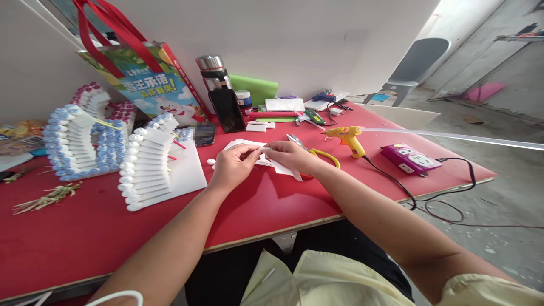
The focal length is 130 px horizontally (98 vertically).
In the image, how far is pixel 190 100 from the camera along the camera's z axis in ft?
1.342

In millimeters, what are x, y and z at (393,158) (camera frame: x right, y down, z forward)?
(296, 17, 317)

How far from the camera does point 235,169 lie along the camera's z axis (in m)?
0.224

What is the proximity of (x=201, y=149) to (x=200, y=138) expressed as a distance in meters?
0.076

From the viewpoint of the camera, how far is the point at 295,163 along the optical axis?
8.96 inches

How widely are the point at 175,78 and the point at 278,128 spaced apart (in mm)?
337

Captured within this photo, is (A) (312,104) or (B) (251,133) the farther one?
(A) (312,104)

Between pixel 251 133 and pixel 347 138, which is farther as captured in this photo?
pixel 251 133

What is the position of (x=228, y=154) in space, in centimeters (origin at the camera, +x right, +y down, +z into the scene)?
(-7.3, 0.2, 22.6)

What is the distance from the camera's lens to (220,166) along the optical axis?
224 mm

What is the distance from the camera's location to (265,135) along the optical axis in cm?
43.9

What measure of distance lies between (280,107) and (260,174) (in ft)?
1.204

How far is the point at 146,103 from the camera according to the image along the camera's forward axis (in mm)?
386

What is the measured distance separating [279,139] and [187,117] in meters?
0.330

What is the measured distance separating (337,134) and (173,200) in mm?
446

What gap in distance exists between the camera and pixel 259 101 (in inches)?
22.63

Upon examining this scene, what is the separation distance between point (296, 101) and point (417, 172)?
47.3 centimetres

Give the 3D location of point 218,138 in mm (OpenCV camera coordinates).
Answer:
(-177, -66, 441)

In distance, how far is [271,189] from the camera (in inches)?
11.28

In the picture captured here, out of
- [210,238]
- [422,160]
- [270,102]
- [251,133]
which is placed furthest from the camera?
[270,102]

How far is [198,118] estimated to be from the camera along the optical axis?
0.468m

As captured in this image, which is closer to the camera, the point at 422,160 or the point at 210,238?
the point at 210,238

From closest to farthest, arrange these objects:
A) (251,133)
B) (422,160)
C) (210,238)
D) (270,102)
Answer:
(210,238), (422,160), (251,133), (270,102)
